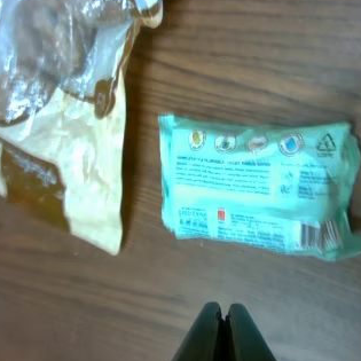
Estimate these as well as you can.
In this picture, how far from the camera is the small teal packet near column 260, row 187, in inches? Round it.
8
